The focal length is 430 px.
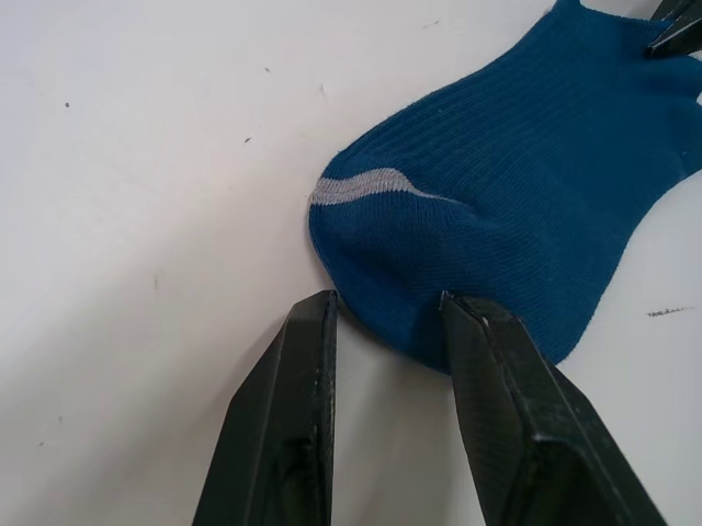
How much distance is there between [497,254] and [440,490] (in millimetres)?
53

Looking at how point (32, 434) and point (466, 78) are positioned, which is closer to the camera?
point (32, 434)

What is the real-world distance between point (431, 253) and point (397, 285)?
1.0 cm

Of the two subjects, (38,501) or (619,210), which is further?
(619,210)

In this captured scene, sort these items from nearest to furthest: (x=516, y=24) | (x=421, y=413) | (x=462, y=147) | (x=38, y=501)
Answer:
1. (x=38, y=501)
2. (x=421, y=413)
3. (x=462, y=147)
4. (x=516, y=24)

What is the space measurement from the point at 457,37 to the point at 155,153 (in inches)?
4.76

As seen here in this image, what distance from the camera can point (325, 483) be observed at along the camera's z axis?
0.206ft

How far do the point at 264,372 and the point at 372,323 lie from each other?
0.107 feet

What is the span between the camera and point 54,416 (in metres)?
0.081

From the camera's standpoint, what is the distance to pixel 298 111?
0.126m

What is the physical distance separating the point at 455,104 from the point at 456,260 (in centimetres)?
5.9

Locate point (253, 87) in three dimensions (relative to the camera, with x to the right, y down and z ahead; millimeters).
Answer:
(-28, -51, 126)

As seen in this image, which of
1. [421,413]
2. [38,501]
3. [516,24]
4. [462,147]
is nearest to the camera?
[38,501]

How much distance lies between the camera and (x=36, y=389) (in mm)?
82

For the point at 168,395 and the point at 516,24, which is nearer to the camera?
the point at 168,395

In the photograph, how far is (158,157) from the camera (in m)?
0.109

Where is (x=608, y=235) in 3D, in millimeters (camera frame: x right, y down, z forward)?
(75, -8, 125)

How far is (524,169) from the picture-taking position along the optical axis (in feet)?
0.406

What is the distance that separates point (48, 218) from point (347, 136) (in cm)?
7.8

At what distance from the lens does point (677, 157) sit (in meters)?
0.154

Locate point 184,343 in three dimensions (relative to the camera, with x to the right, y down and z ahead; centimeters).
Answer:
(-3.5, 1.8, 9.3)

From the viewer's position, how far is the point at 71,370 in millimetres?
85

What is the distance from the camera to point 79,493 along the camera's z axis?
0.254 ft
